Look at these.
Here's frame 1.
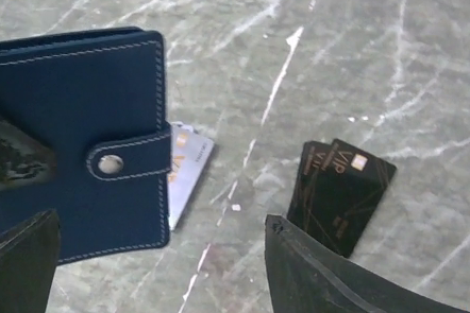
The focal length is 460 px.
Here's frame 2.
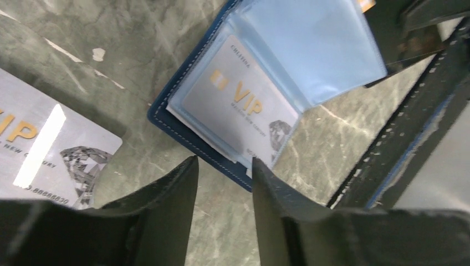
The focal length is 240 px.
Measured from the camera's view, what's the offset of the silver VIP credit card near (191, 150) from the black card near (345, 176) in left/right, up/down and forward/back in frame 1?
left: 12.2 centimeters; up: 2.2 centimeters; forward: 3.2 centimeters
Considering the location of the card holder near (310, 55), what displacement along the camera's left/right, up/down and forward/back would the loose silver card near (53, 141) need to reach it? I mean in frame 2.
right: 14.8 centimeters; up: 5.8 centimeters; forward: 3.9 centimeters
